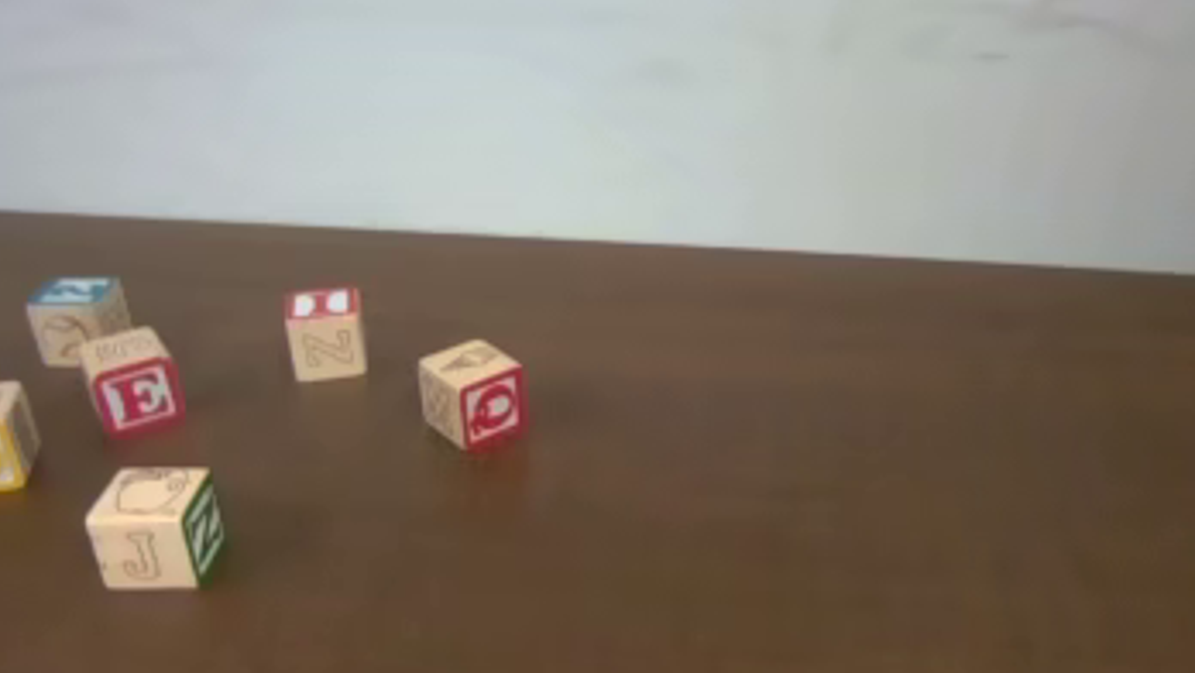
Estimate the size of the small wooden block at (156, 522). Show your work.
Real size ≈ 4.0 cm
Edges: (156, 468), (156, 588)
Apparent size = 588 − 468 = 120 px
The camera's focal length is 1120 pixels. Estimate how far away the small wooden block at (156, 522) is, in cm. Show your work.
Depth = focal length × real size ÷ apparent size = 1120 × 4.0 ÷ 120 = 37.3 cm
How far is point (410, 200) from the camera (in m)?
0.635
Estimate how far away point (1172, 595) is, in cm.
38.0
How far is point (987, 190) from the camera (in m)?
0.601
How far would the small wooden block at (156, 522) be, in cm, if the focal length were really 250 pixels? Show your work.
Depth = focal length × real size ÷ apparent size = 250 × 4.0 ÷ 120 = 8.3 cm
